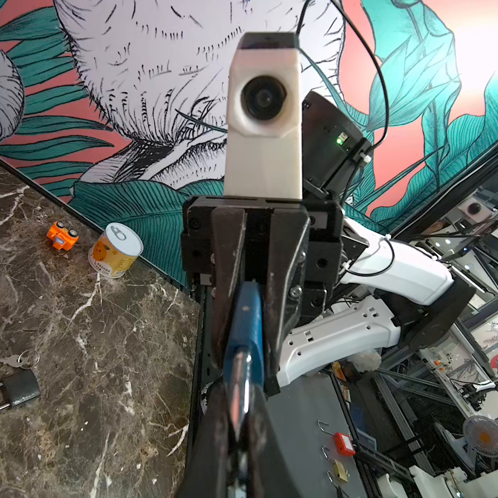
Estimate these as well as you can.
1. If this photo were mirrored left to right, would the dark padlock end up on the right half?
yes
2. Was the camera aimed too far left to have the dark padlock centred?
no
